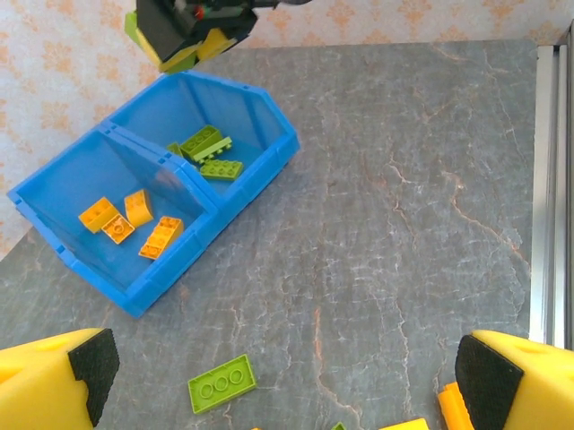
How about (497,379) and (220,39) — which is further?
(220,39)

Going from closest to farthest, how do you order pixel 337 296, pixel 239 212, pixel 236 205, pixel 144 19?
pixel 144 19 < pixel 337 296 < pixel 236 205 < pixel 239 212

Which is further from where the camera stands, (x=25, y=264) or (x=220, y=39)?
(x=25, y=264)

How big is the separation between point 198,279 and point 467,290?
30.1 cm

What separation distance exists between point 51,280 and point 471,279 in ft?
1.768

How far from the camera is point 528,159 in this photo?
0.423m

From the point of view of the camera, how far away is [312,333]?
1.182ft

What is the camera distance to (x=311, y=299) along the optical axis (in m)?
0.384

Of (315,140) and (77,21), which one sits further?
(77,21)

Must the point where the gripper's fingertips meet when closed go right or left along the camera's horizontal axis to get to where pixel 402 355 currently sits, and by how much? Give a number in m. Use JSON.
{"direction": "right", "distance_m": 0.110}

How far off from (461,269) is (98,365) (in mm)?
361

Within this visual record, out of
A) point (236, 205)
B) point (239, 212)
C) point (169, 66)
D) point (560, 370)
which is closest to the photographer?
point (560, 370)

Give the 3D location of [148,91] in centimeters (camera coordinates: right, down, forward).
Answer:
(-20.4, -18.9, 53.4)

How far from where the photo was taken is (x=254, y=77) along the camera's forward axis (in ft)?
2.295

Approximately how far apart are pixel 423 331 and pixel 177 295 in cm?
28.0

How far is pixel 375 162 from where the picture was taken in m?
0.481

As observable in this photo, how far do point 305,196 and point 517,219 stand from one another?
24.6 centimetres

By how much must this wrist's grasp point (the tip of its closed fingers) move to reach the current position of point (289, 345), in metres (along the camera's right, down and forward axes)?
(0.006, 0.097, 0.265)

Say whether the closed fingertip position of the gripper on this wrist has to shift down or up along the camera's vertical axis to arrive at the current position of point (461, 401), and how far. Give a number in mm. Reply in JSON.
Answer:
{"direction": "down", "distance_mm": 109}

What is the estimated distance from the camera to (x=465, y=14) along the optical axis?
61.2 centimetres

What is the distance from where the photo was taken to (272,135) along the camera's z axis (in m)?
0.501

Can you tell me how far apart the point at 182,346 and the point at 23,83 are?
0.487 m

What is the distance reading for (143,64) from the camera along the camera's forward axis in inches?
28.89

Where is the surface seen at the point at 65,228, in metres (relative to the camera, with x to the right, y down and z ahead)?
(-0.317, 0.019, 0.509)

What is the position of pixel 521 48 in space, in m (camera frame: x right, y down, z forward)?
(0.377, -0.264, 0.551)

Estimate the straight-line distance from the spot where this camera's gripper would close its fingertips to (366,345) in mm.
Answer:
275

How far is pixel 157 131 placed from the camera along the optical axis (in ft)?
1.859
